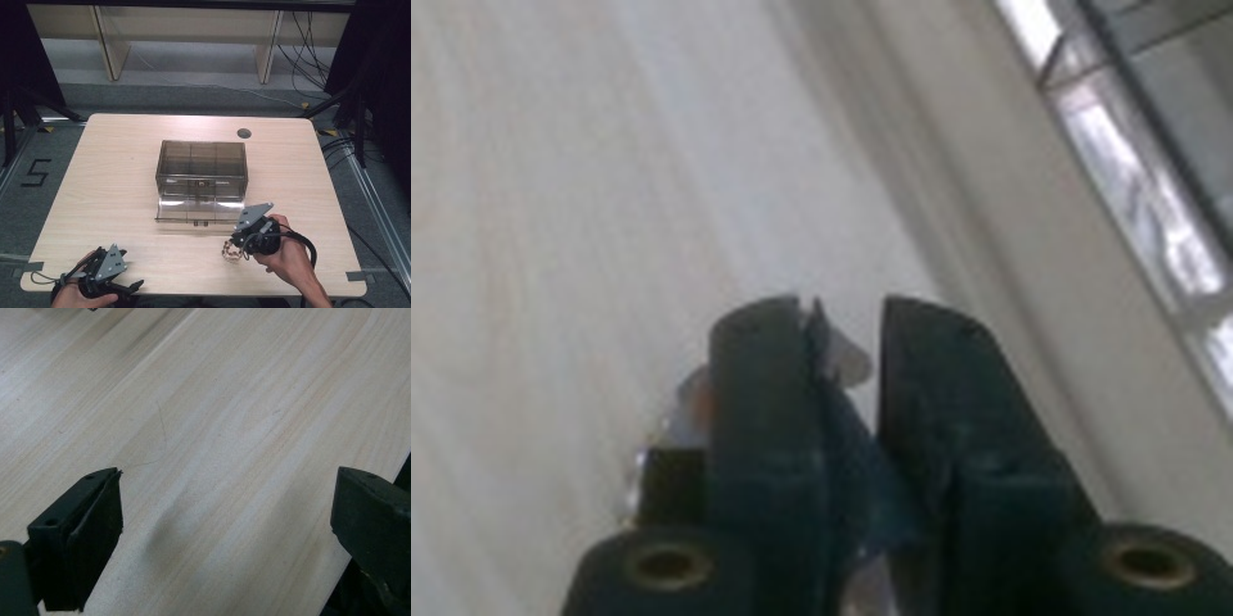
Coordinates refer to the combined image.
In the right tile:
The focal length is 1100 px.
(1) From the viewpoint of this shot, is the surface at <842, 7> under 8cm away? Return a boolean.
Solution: false
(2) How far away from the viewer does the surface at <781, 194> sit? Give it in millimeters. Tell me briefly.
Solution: The distance from the camera to the surface at <781, 194> is 195mm.
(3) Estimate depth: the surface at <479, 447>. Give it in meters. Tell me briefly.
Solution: The depth of the surface at <479, 447> is 0.174m.
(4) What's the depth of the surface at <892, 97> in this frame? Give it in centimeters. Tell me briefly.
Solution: The estimated depth of the surface at <892, 97> from the camera is 20.4cm.
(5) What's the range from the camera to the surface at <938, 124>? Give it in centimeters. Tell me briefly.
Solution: The depth of the surface at <938, 124> is 20.3cm.
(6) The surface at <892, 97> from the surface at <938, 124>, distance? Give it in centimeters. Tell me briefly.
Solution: Measured point to point, the surface at <892, 97> and the surface at <938, 124> are 1.0cm apart.
